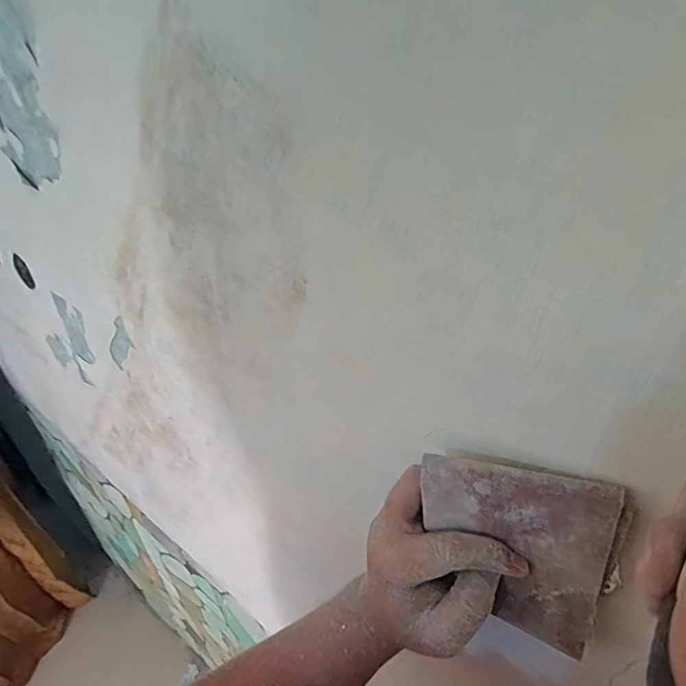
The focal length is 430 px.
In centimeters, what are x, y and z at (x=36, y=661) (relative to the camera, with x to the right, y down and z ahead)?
(-111.2, 115.4, 157.4)

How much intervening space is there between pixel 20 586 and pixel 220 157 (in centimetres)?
176.6

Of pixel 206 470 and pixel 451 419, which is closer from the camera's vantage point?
pixel 451 419

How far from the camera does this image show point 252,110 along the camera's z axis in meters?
0.250

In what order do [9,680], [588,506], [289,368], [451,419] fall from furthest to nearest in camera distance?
1. [9,680]
2. [289,368]
3. [451,419]
4. [588,506]

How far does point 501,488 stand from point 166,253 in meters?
0.323

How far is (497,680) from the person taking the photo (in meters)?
0.668

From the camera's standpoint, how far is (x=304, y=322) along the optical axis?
31.5 cm

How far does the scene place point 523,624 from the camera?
10.69 inches

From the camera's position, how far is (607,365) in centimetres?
19.3

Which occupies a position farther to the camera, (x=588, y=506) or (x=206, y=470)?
(x=206, y=470)

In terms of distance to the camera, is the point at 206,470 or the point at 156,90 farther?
the point at 206,470

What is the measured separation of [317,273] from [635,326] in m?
0.176

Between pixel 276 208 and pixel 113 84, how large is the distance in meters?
0.377

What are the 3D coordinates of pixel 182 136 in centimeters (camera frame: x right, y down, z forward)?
(-11.0, -14.1, 29.7)

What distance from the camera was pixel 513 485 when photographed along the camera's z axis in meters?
0.234

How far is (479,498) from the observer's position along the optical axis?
248 mm

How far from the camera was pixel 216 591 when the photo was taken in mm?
911

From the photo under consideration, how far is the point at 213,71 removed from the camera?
0.830 ft

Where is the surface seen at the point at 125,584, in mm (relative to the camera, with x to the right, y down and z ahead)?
(-880, 977, 1755)

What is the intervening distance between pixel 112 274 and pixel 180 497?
42.9 centimetres

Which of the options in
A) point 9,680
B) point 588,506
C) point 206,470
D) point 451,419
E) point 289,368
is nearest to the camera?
point 588,506
